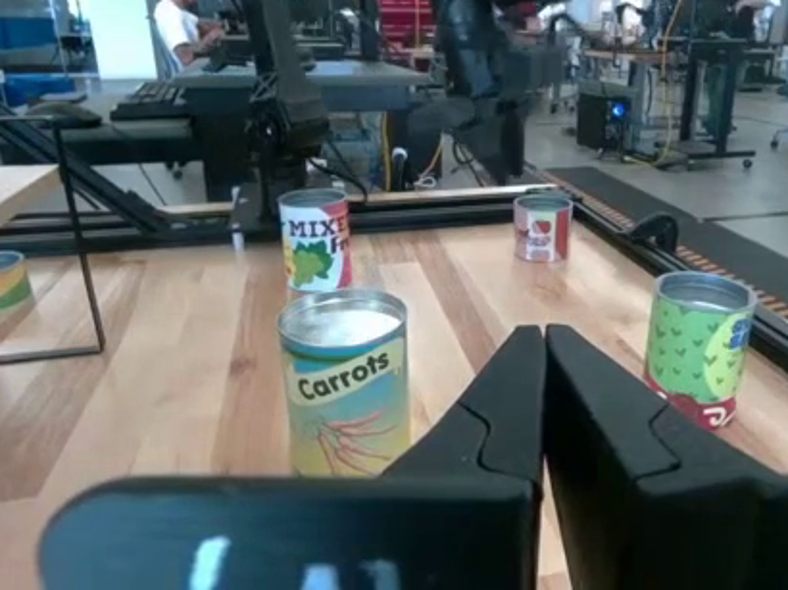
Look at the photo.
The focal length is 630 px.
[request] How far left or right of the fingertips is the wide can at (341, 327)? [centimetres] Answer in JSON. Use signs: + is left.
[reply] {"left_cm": 8.2}
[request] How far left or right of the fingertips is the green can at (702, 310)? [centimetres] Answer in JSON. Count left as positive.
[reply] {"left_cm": -12.2}
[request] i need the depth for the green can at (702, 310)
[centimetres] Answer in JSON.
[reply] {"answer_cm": 37.5}
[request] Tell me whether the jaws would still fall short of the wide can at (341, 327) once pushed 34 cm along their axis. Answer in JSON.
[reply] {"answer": false}
